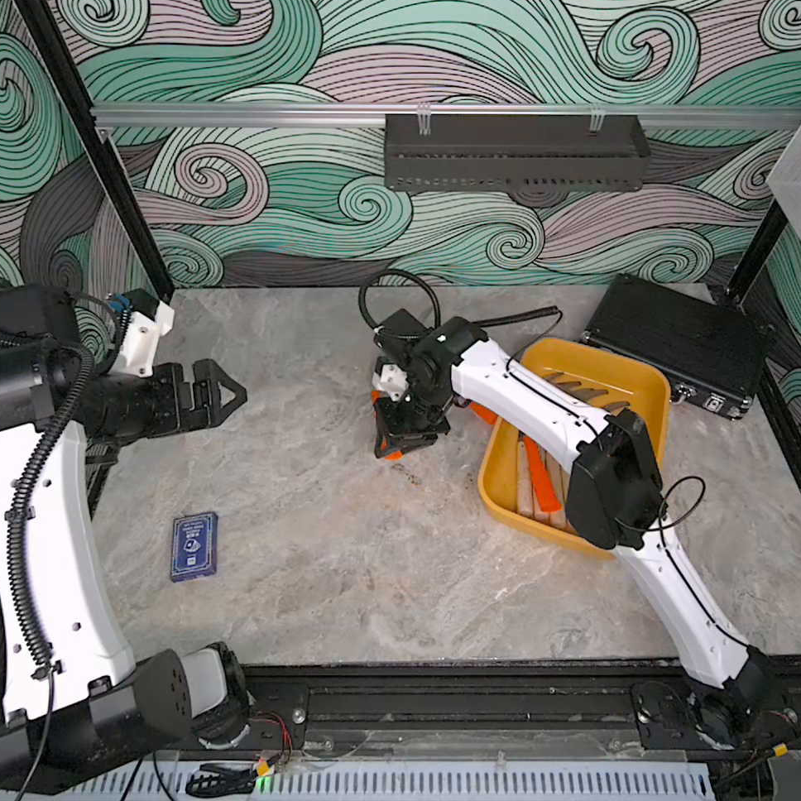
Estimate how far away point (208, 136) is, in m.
1.02
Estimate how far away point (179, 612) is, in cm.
83.3
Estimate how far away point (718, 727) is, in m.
0.66
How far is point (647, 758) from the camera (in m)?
0.72
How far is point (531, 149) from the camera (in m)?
0.98
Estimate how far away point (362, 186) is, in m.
1.09
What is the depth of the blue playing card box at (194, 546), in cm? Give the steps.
True span ~ 9.0 cm
Edges: (194, 515), (194, 578)
Span in pixels = 578 - 515 = 63 px
Focal length ~ 600 px
Depth = focal length * true span / span in pixels = 600 * 9.0 / 63 = 85.7 cm
